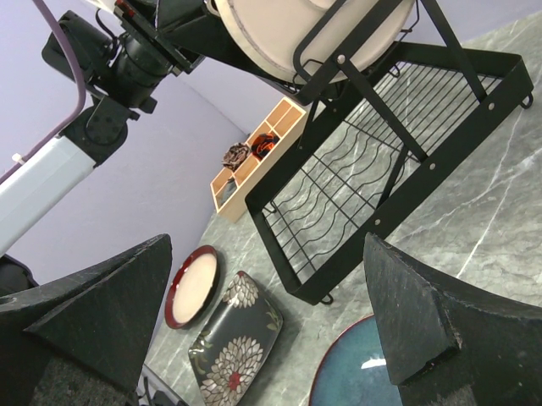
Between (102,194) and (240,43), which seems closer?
(240,43)

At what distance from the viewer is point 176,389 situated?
2.099 feet

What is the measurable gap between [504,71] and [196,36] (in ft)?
1.217

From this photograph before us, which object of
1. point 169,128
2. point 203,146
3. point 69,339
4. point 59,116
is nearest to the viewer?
point 69,339

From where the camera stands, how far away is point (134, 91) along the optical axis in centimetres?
41.7

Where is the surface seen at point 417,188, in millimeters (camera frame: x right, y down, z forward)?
(170, -16, 403)

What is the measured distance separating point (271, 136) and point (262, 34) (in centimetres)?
48.5

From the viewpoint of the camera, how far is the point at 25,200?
1.279ft

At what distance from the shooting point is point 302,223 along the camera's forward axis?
1.987 ft

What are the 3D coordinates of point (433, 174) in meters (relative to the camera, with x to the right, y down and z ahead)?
(0.189, -0.033, 0.402)

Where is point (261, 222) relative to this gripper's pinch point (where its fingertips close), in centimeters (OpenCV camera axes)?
(-2.6, 2.1, 49.7)

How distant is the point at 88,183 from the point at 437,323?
34.38 inches

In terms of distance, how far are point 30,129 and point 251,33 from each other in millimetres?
692

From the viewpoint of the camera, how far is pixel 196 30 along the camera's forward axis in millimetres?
294

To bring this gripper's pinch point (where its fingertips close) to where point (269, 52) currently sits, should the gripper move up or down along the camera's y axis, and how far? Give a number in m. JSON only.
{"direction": "up", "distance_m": 0.152}

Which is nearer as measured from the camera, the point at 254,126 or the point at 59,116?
the point at 59,116

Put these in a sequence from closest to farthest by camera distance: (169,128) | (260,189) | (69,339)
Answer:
1. (69,339)
2. (260,189)
3. (169,128)

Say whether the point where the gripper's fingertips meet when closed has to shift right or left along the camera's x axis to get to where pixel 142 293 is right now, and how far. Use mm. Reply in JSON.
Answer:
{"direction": "left", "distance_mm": 43}

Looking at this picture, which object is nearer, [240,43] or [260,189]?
[240,43]

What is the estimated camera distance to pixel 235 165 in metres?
0.838

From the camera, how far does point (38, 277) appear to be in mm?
717

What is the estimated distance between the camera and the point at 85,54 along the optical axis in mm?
383

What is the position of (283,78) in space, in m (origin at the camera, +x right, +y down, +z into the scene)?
(0.005, -0.117, 0.315)

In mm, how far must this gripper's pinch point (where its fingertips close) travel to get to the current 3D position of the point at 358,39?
244

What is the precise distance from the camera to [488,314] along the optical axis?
2.41 inches

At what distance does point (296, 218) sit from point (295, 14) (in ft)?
1.270

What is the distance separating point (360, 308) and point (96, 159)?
0.392 m
